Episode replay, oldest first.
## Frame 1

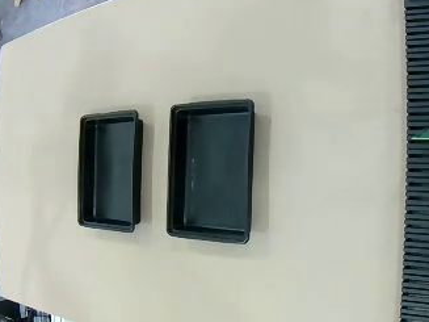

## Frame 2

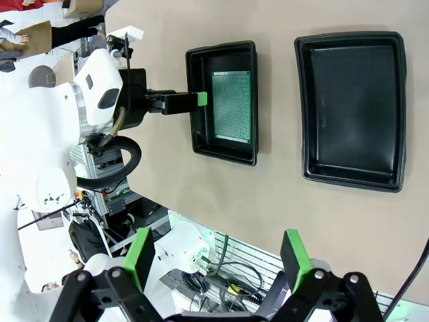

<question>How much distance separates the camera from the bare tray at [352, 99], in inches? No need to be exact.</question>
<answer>The camera is 10 inches from the bare tray at [352, 99].</answer>
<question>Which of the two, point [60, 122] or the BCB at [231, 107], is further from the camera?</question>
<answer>The BCB at [231, 107] is further.</answer>
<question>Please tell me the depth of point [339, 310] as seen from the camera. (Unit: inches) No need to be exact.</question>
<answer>The camera is 3 inches from point [339, 310].</answer>
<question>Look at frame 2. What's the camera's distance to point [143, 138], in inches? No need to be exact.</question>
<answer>Estimated at 24 inches.</answer>
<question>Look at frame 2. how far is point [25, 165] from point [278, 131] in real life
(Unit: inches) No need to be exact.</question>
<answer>Close to 14 inches.</answer>
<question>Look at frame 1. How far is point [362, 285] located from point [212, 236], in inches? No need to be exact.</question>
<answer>Looks like 8 inches.</answer>
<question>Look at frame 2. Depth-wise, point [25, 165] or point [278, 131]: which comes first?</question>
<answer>The nearer one is point [25, 165].</answer>
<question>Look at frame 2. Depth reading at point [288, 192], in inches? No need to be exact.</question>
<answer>The camera is 15 inches from point [288, 192].</answer>
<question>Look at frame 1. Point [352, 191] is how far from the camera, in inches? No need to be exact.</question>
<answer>Somewhere near 22 inches.</answer>
